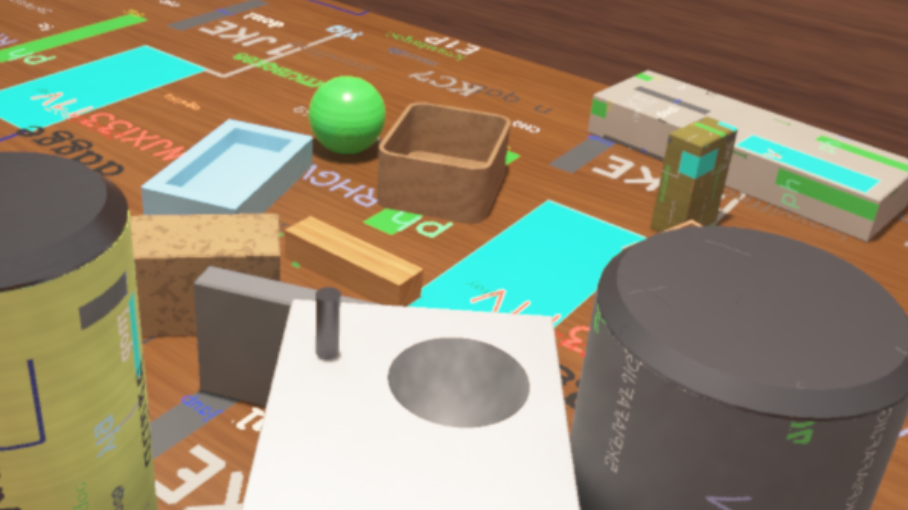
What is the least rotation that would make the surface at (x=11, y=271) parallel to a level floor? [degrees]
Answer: 45 deg.
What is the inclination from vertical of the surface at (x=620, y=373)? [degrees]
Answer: 0 deg.
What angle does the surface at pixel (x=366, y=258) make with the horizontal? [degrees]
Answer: 1 deg.
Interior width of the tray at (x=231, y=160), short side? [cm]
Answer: 3.2 centimetres.
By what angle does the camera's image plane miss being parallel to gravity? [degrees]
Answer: 32 deg.
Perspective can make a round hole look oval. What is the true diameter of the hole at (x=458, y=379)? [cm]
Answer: 3.9 centimetres.
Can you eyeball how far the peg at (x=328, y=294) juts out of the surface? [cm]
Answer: 1.9 centimetres.
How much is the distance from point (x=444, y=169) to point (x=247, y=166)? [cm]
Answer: 10.1 centimetres.
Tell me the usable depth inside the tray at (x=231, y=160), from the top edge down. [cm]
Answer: 0.9 centimetres.
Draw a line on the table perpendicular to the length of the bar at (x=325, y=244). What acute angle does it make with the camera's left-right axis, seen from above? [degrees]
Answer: 57 deg.
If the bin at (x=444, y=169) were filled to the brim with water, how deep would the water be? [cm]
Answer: 2.7 centimetres.
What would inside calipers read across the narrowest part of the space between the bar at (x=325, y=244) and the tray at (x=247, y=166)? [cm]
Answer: 2.6 centimetres.
